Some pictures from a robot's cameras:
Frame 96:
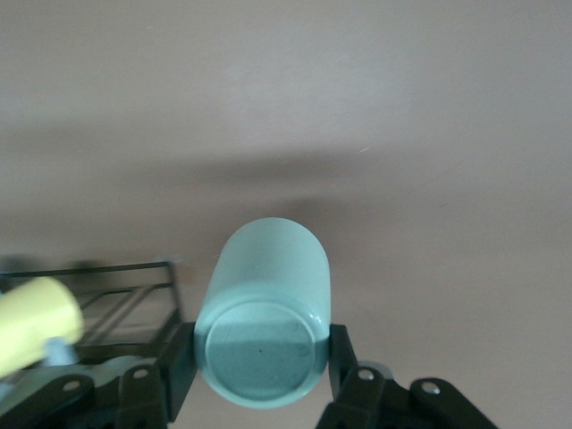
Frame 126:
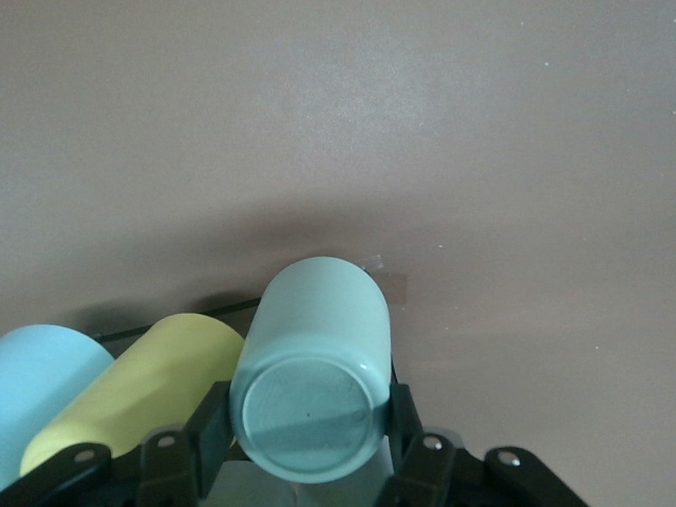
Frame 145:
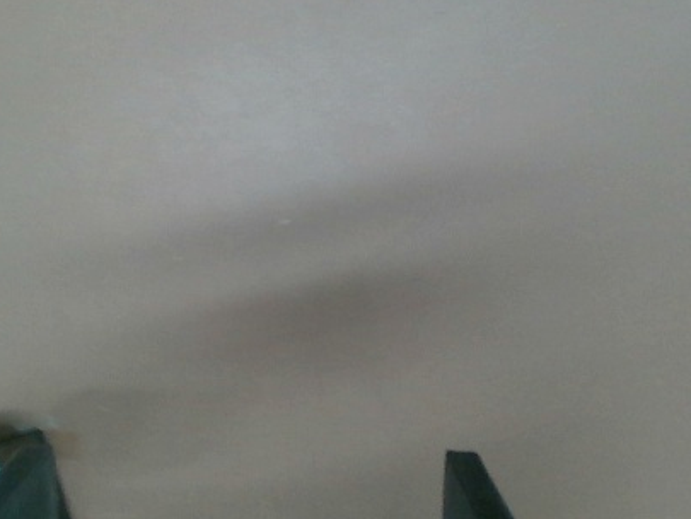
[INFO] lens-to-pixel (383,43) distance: 49.3 cm
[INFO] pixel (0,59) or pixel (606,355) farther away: pixel (606,355)
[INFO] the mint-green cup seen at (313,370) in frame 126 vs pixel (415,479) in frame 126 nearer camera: pixel (415,479) in frame 126
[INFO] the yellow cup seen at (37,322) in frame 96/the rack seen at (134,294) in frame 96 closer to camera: the yellow cup
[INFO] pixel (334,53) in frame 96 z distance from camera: 35.2 cm
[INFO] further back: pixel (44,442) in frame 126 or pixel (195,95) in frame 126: pixel (195,95) in frame 126
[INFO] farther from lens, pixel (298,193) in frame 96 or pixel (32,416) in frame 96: pixel (298,193) in frame 96
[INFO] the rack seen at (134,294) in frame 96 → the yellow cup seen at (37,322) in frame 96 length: 12.1 cm
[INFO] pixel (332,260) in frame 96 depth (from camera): 40.9 cm
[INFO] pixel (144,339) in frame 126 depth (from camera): 20.2 cm
